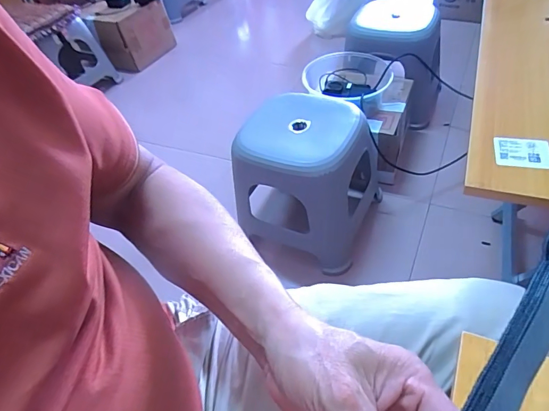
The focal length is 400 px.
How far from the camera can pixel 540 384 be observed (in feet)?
0.923

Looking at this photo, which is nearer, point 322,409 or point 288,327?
point 322,409

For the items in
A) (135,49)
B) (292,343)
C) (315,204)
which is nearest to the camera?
(292,343)

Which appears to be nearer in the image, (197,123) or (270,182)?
(270,182)

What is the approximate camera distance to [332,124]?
864 mm

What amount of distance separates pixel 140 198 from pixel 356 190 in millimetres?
825

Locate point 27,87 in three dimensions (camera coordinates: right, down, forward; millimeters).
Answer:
(-137, -67, 236)

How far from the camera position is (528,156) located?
43.4 cm

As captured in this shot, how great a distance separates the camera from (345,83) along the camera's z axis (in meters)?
1.099

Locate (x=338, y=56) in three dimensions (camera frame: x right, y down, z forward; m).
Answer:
(0.188, -0.438, 1.144)

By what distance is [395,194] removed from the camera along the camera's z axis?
3.575 ft

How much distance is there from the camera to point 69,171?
0.247m

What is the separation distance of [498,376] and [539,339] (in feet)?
0.101

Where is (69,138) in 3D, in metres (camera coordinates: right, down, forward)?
(-0.121, -0.041, 0.251)

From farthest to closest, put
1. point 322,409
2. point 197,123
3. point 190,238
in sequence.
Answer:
point 197,123 > point 190,238 > point 322,409

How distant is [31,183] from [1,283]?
5.3 centimetres

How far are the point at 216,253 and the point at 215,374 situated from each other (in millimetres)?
132

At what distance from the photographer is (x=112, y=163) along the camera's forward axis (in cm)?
33.1

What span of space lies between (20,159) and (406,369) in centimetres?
24.4

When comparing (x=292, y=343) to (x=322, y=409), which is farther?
(x=292, y=343)

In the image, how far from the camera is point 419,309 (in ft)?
1.237

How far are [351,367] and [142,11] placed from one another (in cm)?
185.4

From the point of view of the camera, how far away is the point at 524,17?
2.228 feet
